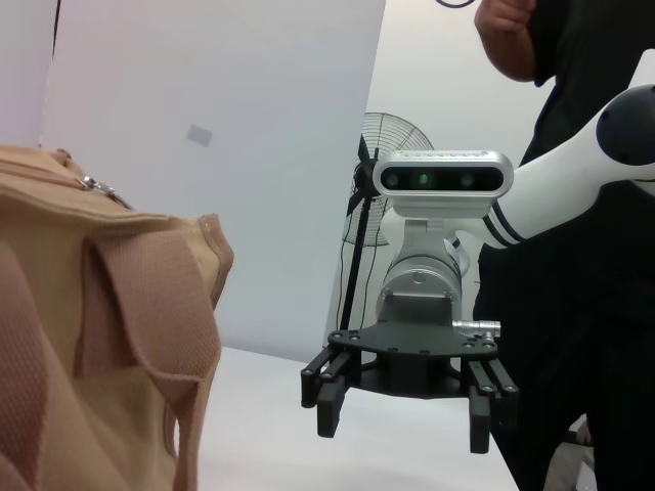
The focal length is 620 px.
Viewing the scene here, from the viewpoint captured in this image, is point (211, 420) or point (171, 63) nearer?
point (211, 420)

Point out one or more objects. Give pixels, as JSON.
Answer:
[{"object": "fan", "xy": [369, 164]}]

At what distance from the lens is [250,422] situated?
58.9 cm

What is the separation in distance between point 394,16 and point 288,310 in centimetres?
157.7

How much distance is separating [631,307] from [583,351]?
0.09 m

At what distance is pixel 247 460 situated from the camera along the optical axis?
0.52 meters

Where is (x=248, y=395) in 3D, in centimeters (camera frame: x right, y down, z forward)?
(-7.6, 15.4, 65.5)

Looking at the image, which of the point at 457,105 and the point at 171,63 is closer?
the point at 171,63

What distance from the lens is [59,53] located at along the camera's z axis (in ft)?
2.57

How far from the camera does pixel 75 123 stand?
79.7cm

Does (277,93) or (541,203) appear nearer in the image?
(541,203)

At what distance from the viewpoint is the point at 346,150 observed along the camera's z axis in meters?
0.78

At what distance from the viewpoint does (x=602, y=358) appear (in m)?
0.83

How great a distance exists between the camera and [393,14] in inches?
82.99

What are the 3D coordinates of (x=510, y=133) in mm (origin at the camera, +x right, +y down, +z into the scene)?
(647, -393, 2141)

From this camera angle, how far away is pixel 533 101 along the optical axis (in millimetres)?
2117

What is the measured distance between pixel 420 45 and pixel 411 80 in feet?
0.38

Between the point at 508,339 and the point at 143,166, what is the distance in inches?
21.71
